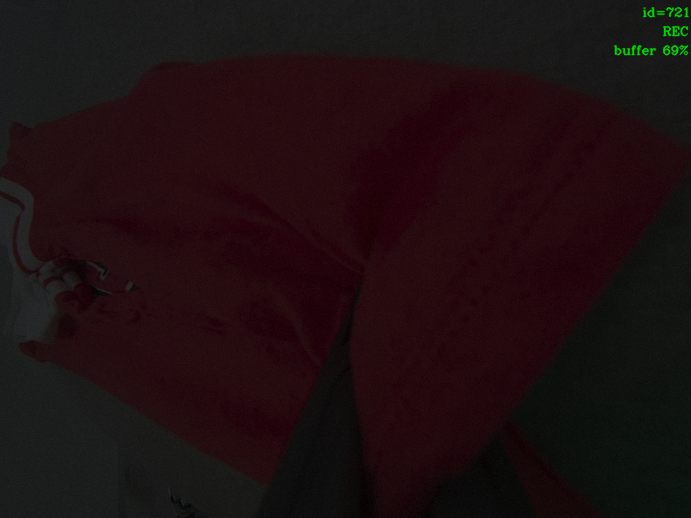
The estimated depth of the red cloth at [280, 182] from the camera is 11.1 centimeters.
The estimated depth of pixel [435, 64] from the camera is 8.2 centimeters.
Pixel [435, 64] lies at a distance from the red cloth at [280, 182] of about 5.2 centimeters.
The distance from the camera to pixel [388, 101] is 8.6 centimeters.
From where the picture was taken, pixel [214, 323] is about 15.6 centimeters away.
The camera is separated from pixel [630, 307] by 6.6 centimeters.
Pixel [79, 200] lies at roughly 22.3 centimeters from the camera.
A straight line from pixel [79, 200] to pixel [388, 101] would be 20.6 centimeters long.
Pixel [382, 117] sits 8.7 centimeters from the camera.
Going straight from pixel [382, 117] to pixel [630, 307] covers 6.5 centimeters.
